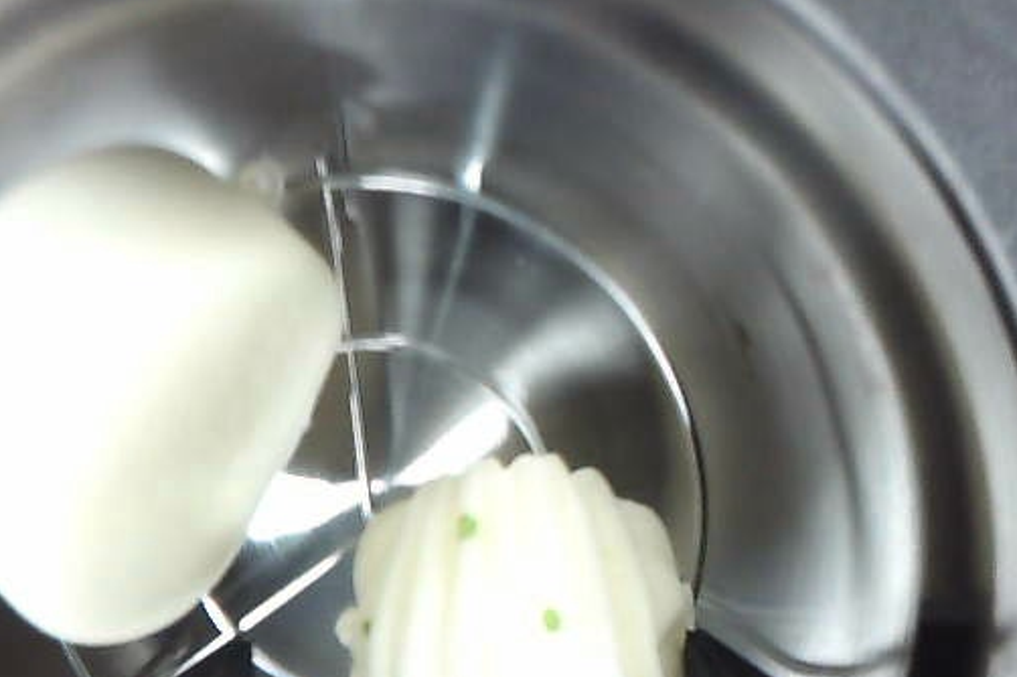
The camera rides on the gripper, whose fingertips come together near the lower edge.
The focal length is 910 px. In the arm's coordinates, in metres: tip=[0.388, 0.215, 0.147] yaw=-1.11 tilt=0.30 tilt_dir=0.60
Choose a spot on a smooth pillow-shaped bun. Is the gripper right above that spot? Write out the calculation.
Smooth pillow-shaped bun: at (106, 388)
Spot straight below the gripper: (473, 664)
Gap right in the picture ≈ -0.042 m
Gap up in the picture ≈ 0.037 m
Picture right, in the arm's axes = (cos(yaw), sin(yaw)) = (cos(-1.11), sin(-1.11)) = (0.445, -0.896)
Picture up, in the arm's axes = (-sin(yaw), cos(yaw)) = (0.896, 0.445)
Move = gap right × picture right + gap up × picture up = -0.042 × (0.445, -0.896) + 0.037 × (0.896, 0.445) = (0.014, 0.054) m
New position = tip + move = (0.388, 0.215) + (0.014, 0.054) = (0.402, 0.269) m
Distance to move = √(0.014² + 0.054²) = 0.056 m
Lined up (within 0.02 m)? 0.056 ≥ 0.02, so no
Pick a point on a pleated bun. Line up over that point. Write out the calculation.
Pleated bun: at (523, 671)
Spot straight below the gripper: (473, 664)
Gap right in the picture ≈ 0.006 m
Gap up in the picture ≈ 0.000 m
Picture right, in the arm's axes = (cos(yaw), sin(yaw)) = (cos(-1.11), sin(-1.11)) = (0.445, -0.896)
Picture up, in the arm's axes = (-sin(yaw), cos(yaw)) = (0.896, 0.445)
Move = gap right × picture right + gap up × picture up = 0.006 × (0.445, -0.896) + 0.000 × (0.896, 0.445) = (0.003, -0.005) m
New position = tip + move = (0.388, 0.215) + (0.003, -0.005) = (0.391, 0.210) m
Distance to move = √(0.003² + (-0.005)²) = 0.006 m
Lined up before the move (within 0.02 m)? 0.006 < 0.02, so yes
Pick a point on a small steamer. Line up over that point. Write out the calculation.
Small steamer: at (855, 367)
Spot straight below the gripper: (473, 664)
Gap right in the picture ≈ 0.067 m
Gap up in the picture ≈ 0.041 m
Picture right, in the arm's axes = (cos(yaw), sin(yaw)) = (cos(-1.11), sin(-1.11)) = (0.445, -0.896)
Picture up, in the arm's axes = (-sin(yaw), cos(yaw)) = (0.896, 0.445)
Move = gap right × picture right + gap up × picture up = 0.067 × (0.445, -0.896) + 0.041 × (0.896, 0.445) = (0.067, -0.042) m
New position = tip + move = (0.388, 0.215) + (0.067, -0.042) = (0.455, 0.173) m
Distance to move = √(0.067² + (-0.042)²) = 0.079 m
Lined up before the move (within 0.02 m)? 0.079 ≥ 0.02, so no
